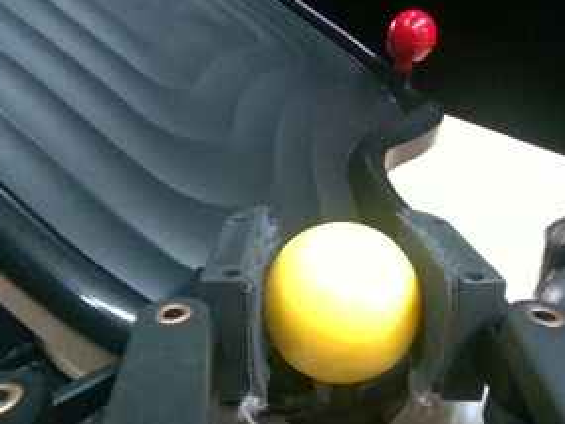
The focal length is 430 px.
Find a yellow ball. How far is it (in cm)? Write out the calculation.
Position in the image: (341, 290)
Edges: (342, 222), (342, 383)
Span in the image = 383 - 222 = 161 px
Actual span ≈ 3.4 cm
Distance = focal length × actual span / span in the image = 430 × 3.4 / 161 = 9.1 cm
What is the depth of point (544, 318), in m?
0.07
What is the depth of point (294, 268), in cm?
8.8
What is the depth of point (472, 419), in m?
0.22
